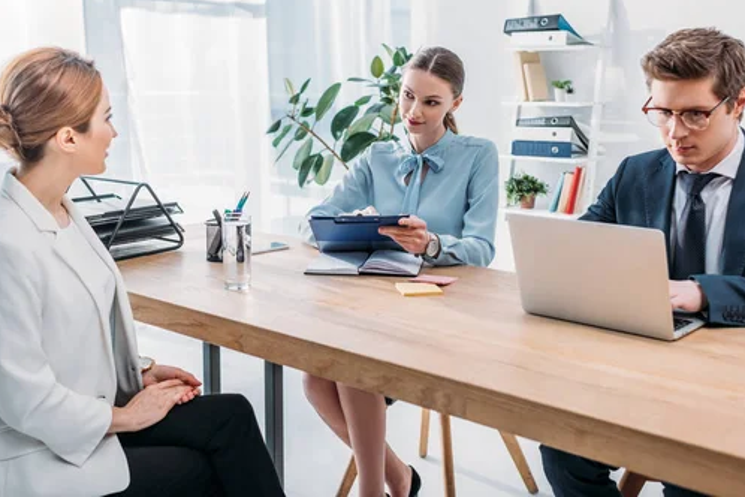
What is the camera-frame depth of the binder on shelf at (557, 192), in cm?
395.6
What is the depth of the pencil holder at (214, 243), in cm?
203.1
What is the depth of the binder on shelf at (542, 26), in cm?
382.0
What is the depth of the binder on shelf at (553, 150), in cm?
390.6
